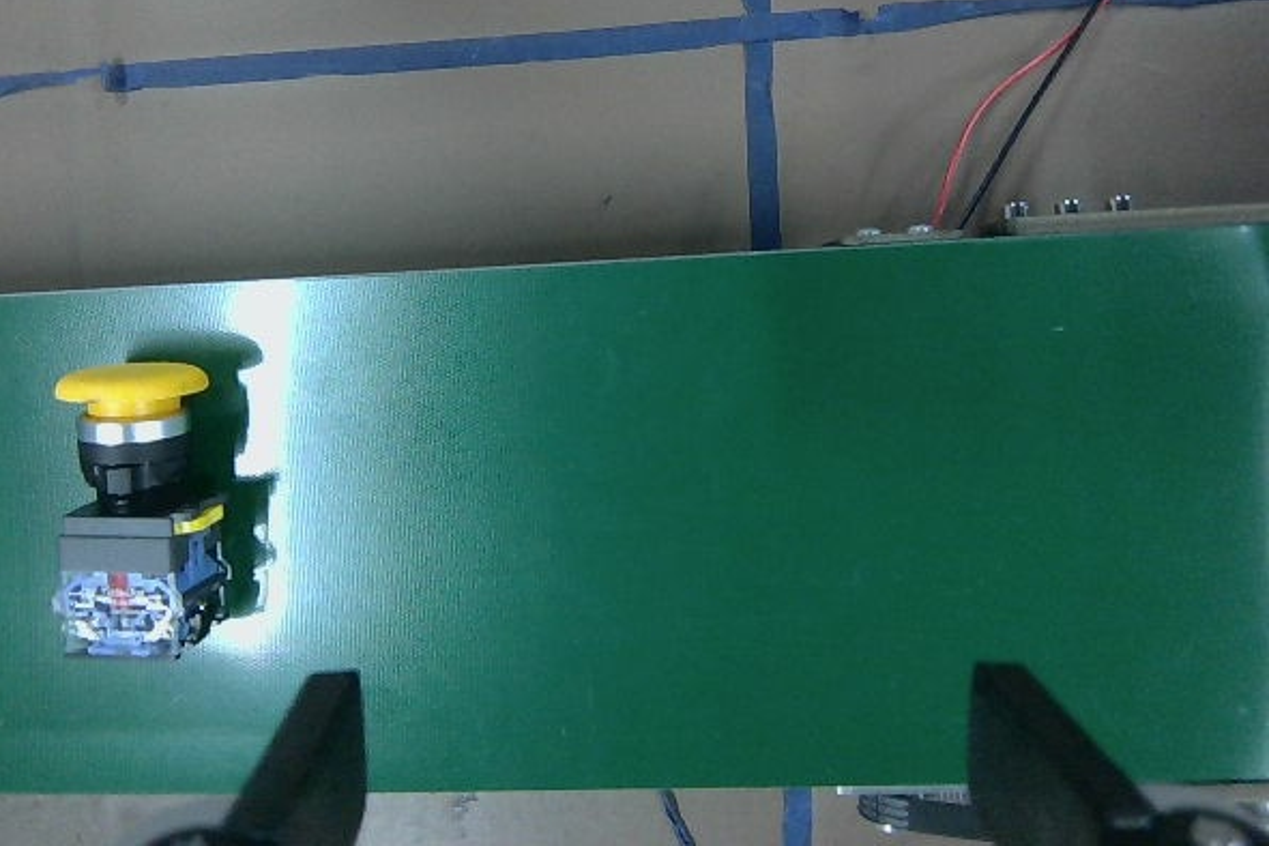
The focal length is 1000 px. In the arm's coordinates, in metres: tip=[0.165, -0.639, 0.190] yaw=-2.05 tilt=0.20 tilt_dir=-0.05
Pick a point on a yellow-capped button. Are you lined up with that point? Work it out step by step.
Yellow-capped button: pixel (125, 389)
Going straight down, the gripper lands at: (667, 561)
Error right in the image ≈ -0.149 m
Error up in the image ≈ 0.052 m
Image right, in the arm's axes = (cos(yaw), sin(yaw)) = (cos(-2.05), sin(-2.05)) = (-0.461, -0.887)
Image up, in the arm's axes = (-sin(yaw), cos(yaw)) = (0.887, -0.461)
Move = error right × image right + error up × image up = -0.149 × (-0.461, -0.887) + 0.052 × (0.887, -0.461) = (0.115, 0.108) m
Target = tip + move = (0.165, -0.639) + (0.115, 0.108) = (0.280, -0.531) m
Distance to move = √(0.115² + 0.108²) = 0.158 m
Lined up (within 0.02 m)? 0.158 ≥ 0.02, so no
